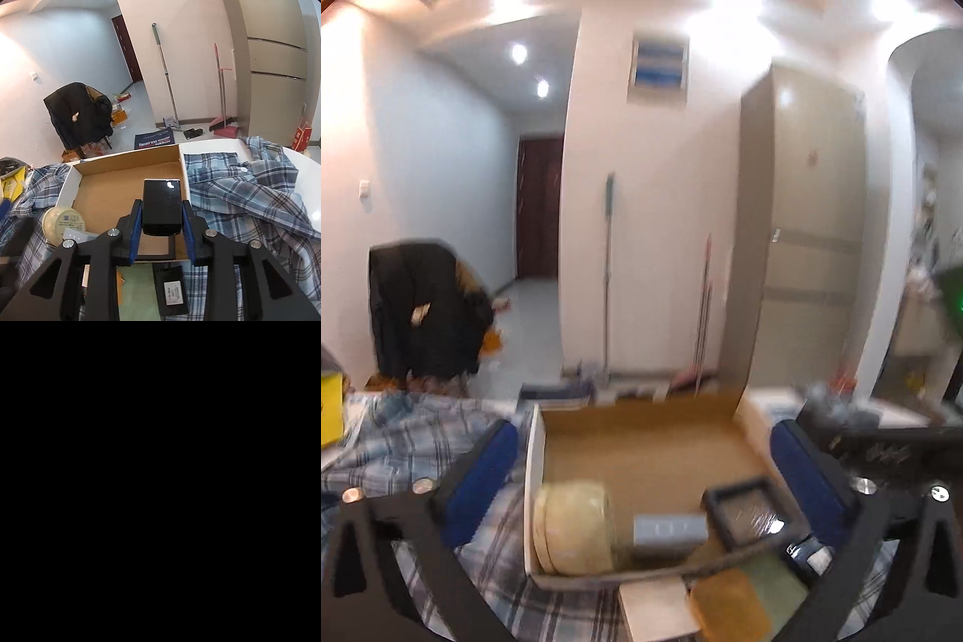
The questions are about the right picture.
How far away from the viewer does the small grey block at <670, 530> sit? 153 millimeters
Camera-to-round cream tin at <574, 528> range? 146 millimeters
the depth at the open cardboard box at <644, 435>? 321 millimeters
which is deeper the spot at pixel <586, 485> or the spot at pixel <580, 161> the spot at pixel <580, 161>
How much further from the lens than the spot at pixel <822, 281> is the spot at pixel <505, 327>? 1398 millimeters
What distance is the spot at pixel <577, 474> from the camera at? 260 millimeters
